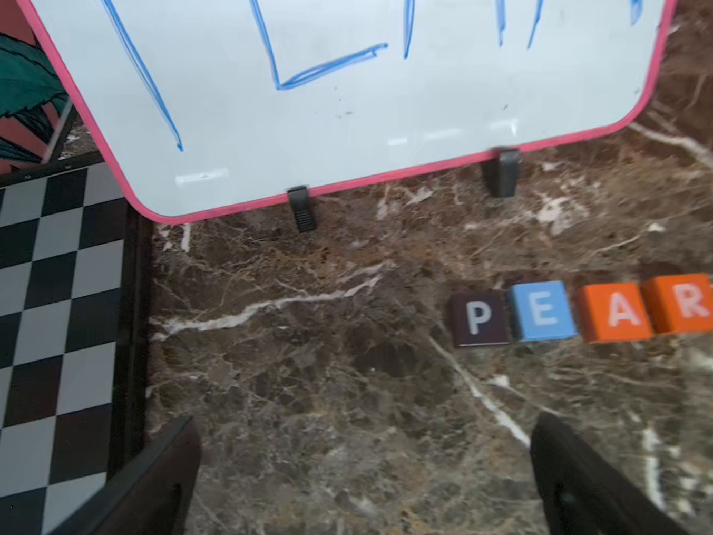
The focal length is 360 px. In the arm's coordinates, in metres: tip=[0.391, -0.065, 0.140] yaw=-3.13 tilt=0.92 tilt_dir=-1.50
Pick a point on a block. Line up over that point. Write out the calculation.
Block: pixel (680, 298)
Where the gripper would land: (382, 424)
Gap right in the picture: about 0.174 m
Gap up in the picture: about 0.060 m
Picture right, in the arm's axes = (cos(yaw), sin(yaw)) = (cos(-3.13), sin(-3.13)) = (-1.000, -0.012)
Picture up, in the arm's axes = (-sin(yaw), cos(yaw)) = (0.012, -1.000)
Move = gap right * picture right + gap up * picture up = 0.174 * (-1.000, -0.012) + 0.060 * (0.012, -1.000) = (-0.173, -0.062) m
Target = tip + move = (0.391, -0.065) + (-0.173, -0.062) = (0.218, -0.127) m
Distance to move = sqrt((-0.173)^2 + (-0.062)^2) = 0.184 m
Lined up before the move (within 0.02 m)? 0.184 >= 0.02, so no
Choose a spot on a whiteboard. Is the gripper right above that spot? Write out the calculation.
Whiteboard: pixel (265, 58)
Where the gripper would land: (382, 424)
Gap right in the picture: about -0.057 m
Gap up in the picture: about 0.175 m
Picture right, in the arm's axes = (cos(yaw), sin(yaw)) = (cos(-3.13), sin(-3.13)) = (-1.000, -0.012)
Picture up, in the arm's axes = (-sin(yaw), cos(yaw)) = (0.012, -1.000)
Move = gap right * picture right + gap up * picture up = -0.057 * (-1.000, -0.012) + 0.175 * (0.012, -1.000) = (0.059, -0.174) m
Target = tip + move = (0.391, -0.065) + (0.059, -0.174) = (0.450, -0.239) m
Distance to move = sqrt(0.059^2 + (-0.174)^2) = 0.184 m
Lined up (within 0.02 m)? 0.184 >= 0.02, so no
